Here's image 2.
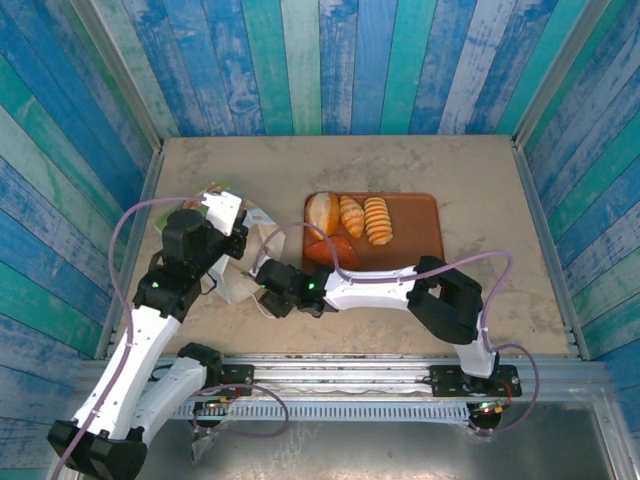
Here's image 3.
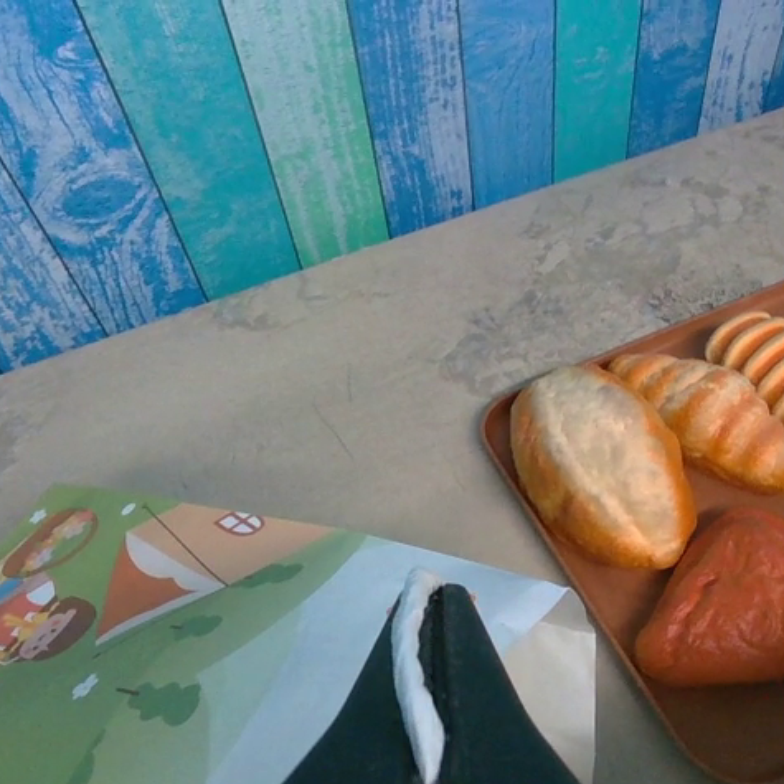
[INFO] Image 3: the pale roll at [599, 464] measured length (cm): 13.2
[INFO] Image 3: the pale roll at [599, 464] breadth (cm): 9.2
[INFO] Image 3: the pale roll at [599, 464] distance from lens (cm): 35.9
